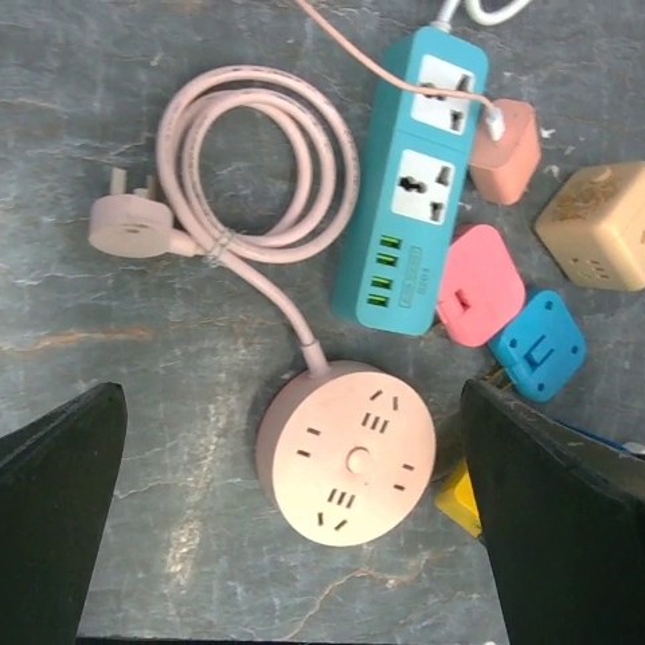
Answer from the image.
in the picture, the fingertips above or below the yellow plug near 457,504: Above.
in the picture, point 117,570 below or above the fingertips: Below.
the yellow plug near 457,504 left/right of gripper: Right.
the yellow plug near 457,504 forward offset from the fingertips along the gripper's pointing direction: 0.057 m.
